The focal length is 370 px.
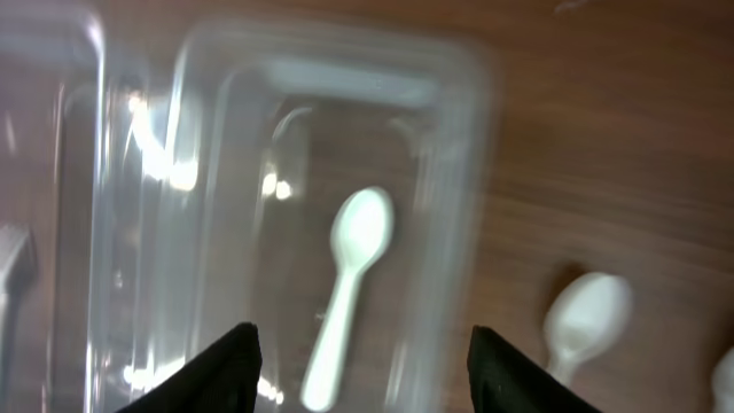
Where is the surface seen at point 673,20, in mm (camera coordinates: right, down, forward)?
(192, -114, 228)

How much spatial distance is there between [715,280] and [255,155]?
31.3 cm

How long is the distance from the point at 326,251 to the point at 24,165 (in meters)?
0.230

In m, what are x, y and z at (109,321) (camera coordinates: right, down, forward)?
(-0.188, 0.086, 0.273)

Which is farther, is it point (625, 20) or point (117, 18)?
point (117, 18)

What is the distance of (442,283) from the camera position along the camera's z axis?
25.2 cm

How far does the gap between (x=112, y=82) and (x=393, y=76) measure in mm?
195

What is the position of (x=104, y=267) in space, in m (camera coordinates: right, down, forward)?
(-0.189, 0.046, 0.269)

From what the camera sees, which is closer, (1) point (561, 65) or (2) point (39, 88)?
(1) point (561, 65)

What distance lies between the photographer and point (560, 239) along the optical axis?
0.244 meters

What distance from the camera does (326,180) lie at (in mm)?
252

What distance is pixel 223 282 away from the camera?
26.3cm

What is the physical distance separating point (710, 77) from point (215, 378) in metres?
0.312

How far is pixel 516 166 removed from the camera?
9.55 inches

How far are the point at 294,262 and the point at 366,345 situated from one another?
0.077 meters

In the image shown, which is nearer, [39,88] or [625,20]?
[625,20]

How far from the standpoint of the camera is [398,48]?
0.792 ft

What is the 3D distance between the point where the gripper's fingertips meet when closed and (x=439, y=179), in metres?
0.168

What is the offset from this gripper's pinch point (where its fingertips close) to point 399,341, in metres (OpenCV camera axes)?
(0.025, 0.060, 0.163)

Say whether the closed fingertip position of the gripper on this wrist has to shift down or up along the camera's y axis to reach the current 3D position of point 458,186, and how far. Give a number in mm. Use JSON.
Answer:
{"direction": "up", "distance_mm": 47}

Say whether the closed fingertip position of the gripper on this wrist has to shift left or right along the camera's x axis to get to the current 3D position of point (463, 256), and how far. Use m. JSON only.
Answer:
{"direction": "right", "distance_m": 0.067}

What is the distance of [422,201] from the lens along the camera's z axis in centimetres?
24.8

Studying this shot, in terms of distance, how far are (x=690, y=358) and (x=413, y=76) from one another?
0.857 ft

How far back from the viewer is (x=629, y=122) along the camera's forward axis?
0.772ft

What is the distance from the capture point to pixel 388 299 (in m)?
0.256
